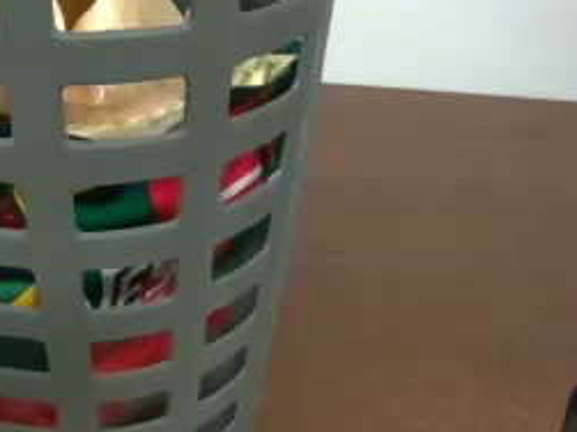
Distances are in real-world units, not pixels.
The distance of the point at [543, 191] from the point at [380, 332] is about 18.4 centimetres.
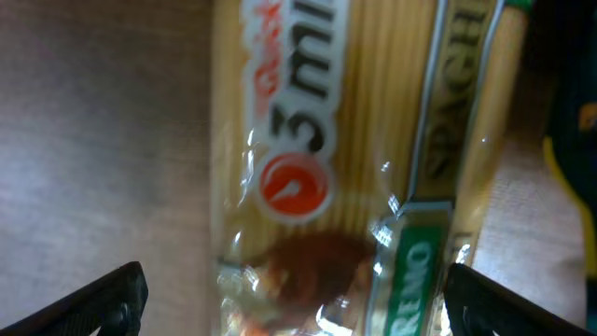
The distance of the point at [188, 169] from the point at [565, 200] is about 13.2 centimetres.
